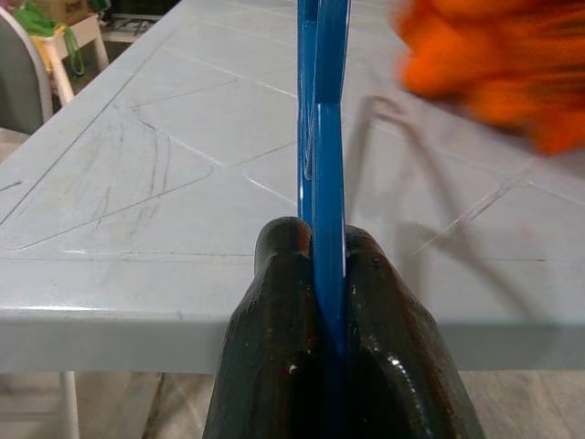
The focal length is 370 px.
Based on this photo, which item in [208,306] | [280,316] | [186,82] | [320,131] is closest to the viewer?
[280,316]

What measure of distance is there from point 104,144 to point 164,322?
0.144 meters

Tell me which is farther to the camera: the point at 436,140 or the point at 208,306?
the point at 436,140

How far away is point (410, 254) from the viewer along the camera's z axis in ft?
0.565

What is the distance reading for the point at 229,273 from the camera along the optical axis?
155 mm

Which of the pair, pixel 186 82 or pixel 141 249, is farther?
pixel 186 82

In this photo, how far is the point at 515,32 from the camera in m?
0.227

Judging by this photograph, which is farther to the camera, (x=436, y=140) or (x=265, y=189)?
(x=436, y=140)

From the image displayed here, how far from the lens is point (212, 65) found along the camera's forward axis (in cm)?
35.7

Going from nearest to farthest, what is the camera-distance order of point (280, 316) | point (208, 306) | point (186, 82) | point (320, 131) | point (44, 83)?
1. point (280, 316)
2. point (320, 131)
3. point (208, 306)
4. point (186, 82)
5. point (44, 83)

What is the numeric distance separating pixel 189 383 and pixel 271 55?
30.13 inches

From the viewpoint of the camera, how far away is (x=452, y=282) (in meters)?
0.161

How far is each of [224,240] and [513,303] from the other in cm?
12.6

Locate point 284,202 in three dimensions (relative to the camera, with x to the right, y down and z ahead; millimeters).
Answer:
(-7, -9, 196)

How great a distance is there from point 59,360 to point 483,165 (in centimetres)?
25.0

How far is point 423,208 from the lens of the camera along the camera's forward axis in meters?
0.201

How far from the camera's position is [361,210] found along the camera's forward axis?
195mm

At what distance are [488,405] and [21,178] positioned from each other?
1.019 metres

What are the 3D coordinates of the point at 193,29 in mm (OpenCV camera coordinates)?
(-128, -232, 452)

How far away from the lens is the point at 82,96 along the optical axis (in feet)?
0.919

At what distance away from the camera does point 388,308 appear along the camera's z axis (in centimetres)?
6.2

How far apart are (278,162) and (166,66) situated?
197 millimetres

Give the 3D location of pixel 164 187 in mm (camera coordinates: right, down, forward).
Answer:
(-71, -17, 199)
